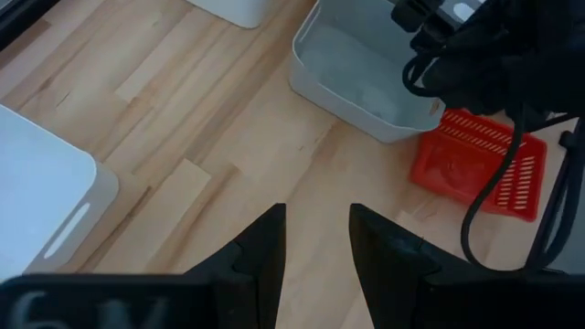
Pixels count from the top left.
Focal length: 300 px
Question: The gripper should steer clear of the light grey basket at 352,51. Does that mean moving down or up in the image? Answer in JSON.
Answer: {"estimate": "down"}

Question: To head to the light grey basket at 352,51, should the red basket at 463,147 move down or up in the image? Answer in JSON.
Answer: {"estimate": "up"}

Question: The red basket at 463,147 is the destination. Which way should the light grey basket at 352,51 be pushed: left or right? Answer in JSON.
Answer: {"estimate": "right"}

